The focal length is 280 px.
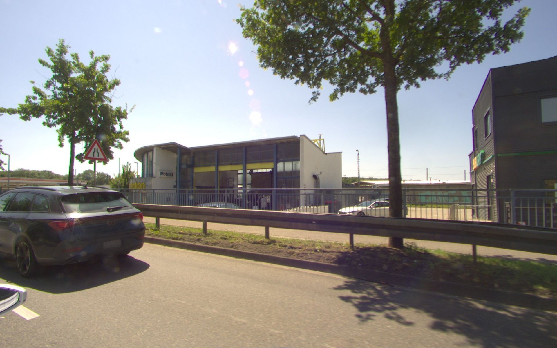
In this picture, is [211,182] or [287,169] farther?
[211,182]

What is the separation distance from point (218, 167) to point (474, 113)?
20.5 meters

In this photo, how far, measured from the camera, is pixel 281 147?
23507 millimetres

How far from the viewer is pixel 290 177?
75.3 feet

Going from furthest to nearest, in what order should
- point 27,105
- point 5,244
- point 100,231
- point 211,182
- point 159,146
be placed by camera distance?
point 211,182 → point 159,146 → point 27,105 → point 5,244 → point 100,231

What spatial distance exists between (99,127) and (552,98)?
62.3 feet

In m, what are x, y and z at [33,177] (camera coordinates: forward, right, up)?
(56.69, -48.78, 0.25)

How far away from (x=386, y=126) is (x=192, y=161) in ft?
82.3

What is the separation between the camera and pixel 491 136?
546 inches

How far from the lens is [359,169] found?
54.1 metres

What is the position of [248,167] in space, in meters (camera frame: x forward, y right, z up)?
(25.02, -2.66, 1.02)

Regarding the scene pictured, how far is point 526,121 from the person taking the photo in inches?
493

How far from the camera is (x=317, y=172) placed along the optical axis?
24.9 meters

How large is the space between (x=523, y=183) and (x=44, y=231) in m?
16.5

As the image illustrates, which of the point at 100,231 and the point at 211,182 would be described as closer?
the point at 100,231

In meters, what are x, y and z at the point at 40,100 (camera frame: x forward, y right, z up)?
(9.88, -8.26, 2.62)

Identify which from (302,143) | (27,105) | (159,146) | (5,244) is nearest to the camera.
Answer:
(5,244)

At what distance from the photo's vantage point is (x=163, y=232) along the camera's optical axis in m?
7.56

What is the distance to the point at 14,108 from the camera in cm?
1085

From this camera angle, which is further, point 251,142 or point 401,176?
point 251,142

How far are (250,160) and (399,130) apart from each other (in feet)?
66.9

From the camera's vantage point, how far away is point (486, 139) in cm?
1504

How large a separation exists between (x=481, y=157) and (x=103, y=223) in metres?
18.2
